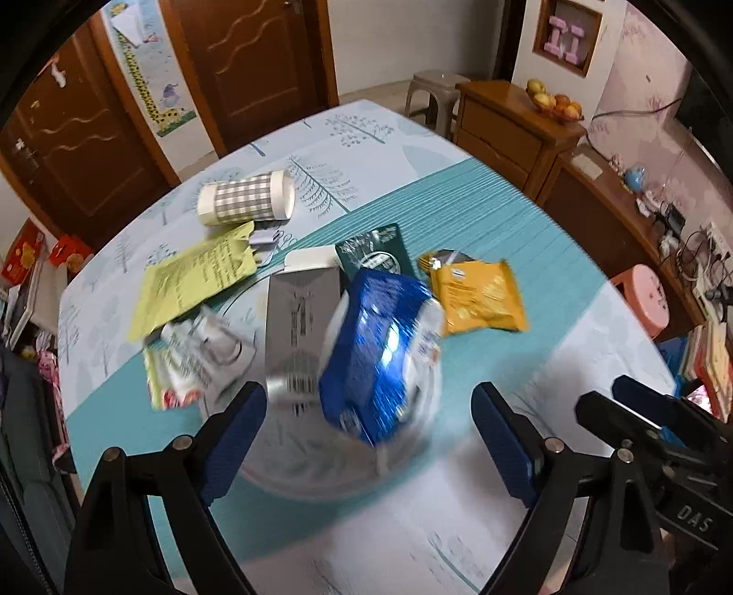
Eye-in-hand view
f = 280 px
The Euclidean distance from the orange snack bag near [479, 298] to the grey carton near [298, 330] measures 13.9 cm.
The distance from the fruit bowl near [555, 103] to the checked paper cup near [248, 199] is 120.7 cm.
The straight-line distance between the blue foil packet near [378, 348] and the dark green packet near [378, 252] is 8.3 cm.
As for the blue foil packet near [378, 348] and the spot at [188, 161], the farther away is the spot at [188, 161].
In this photo, of the fruit bowl near [555, 103] and the crumpled wrapper near [197, 357], the one closer to the camera is the crumpled wrapper.
The range from the camera to the orange snack bag near [479, 298] is 20.6 cm.
